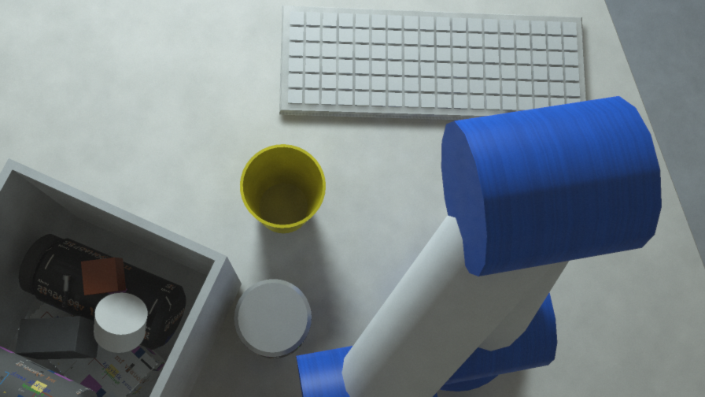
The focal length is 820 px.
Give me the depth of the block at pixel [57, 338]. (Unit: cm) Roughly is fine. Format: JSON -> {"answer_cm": 72}
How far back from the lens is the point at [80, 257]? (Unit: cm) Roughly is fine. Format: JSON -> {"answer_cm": 76}
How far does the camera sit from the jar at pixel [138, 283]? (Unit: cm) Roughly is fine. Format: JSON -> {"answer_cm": 75}
